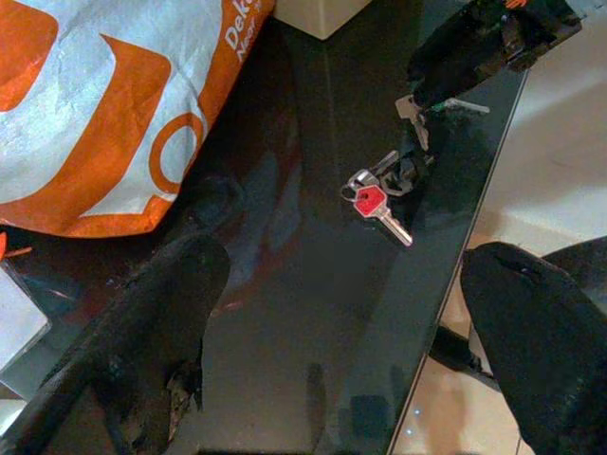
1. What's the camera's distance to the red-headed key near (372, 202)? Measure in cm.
Roughly 27.4 centimeters from the viewpoint.
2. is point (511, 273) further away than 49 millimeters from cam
yes
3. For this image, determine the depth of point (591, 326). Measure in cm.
Around 6.5 centimeters.
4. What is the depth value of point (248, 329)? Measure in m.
Close to 0.257 meters.
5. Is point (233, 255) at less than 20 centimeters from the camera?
no
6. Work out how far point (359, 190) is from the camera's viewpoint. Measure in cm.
27.6 centimeters or so.
